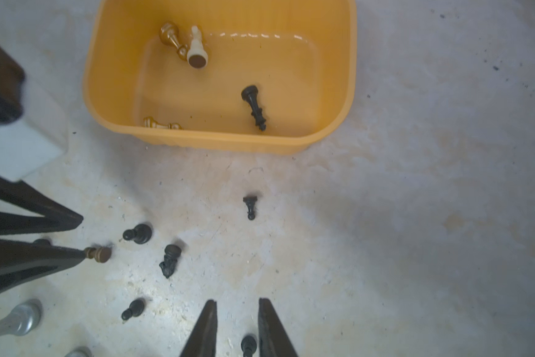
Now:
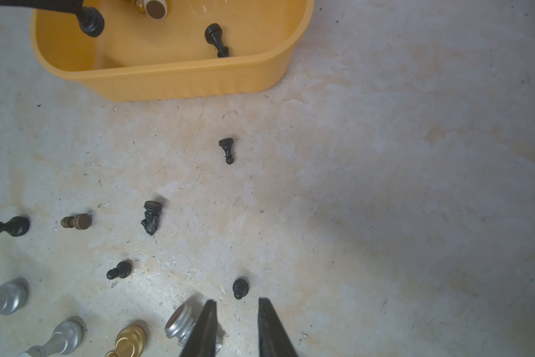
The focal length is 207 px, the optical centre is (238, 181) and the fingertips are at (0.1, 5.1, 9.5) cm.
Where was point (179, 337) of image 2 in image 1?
out of view
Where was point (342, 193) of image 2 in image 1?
[357, 265]
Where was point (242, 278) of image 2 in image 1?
[251, 336]
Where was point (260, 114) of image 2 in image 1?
[286, 174]
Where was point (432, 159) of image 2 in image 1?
[448, 246]
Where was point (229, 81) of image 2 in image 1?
[261, 146]
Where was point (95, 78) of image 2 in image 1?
[140, 134]
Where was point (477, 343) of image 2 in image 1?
out of view
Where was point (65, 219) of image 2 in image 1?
[87, 250]
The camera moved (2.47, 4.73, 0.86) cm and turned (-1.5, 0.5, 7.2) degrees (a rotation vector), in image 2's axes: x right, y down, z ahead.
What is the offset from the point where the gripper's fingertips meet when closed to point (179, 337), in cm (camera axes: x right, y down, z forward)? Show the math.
Same point in image 1: out of view, so can't triangulate
Estimated depth: about 18.1 cm
Right of the camera: about -5.2 cm
Down from the camera: about 12.7 cm
From the fingertips = (right, down, depth) - fingertips = (-5.2, 12.7, 18.1) - (0.1, 5.1, 9.5) = (-5.3, 7.6, 8.6) cm
Between the fingers? no
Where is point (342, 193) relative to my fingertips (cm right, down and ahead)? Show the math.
Same point in image 1: (357, 265)
Lens distortion: small, but non-square pixels can throw off triangulation
Estimated depth: about 20.3 cm
Right of the camera: about 10.3 cm
Down from the camera: about 1.0 cm
From the fingertips = (right, down, depth) - fingertips = (10.3, 1.0, 20.3) - (0.1, 5.1, 9.5) = (10.2, -4.1, 10.8) cm
Between the fingers? no
